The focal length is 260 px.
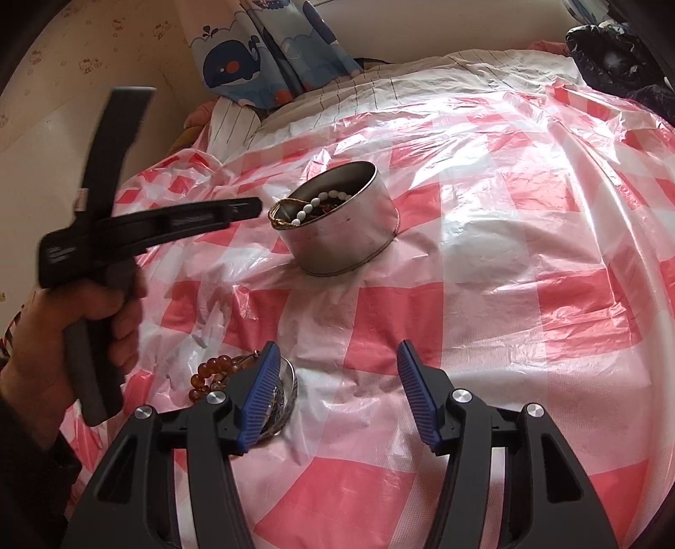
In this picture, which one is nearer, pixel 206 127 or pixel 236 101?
pixel 206 127

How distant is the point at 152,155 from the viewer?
2.666 ft

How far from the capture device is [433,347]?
0.130 m

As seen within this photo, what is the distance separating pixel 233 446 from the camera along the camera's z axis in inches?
2.41

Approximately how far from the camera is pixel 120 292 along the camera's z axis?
11.6 cm

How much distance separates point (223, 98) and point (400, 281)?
3.046 feet

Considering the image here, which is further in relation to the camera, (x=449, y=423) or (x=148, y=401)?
(x=148, y=401)

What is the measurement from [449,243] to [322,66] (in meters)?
0.936

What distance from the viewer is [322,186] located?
9.59 inches

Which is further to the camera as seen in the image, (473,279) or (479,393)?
(473,279)

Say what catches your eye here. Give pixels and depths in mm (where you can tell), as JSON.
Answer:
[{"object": "amber bead bracelet", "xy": [211, 374]}, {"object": "round silver metal tin", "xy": [338, 228], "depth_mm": 175}, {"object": "red-and-white checked plastic sheet", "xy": [527, 262], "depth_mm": 124}]

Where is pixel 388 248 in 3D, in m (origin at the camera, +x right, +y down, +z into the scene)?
(0.036, -0.025, 0.189)

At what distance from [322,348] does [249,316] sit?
0.248ft

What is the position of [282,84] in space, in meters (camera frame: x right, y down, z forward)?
(-0.200, -0.705, 0.706)

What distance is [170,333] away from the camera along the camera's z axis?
0.720 feet

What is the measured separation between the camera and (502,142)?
21.1 centimetres

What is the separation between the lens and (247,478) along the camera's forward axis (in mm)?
108

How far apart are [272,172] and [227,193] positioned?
0.084 metres
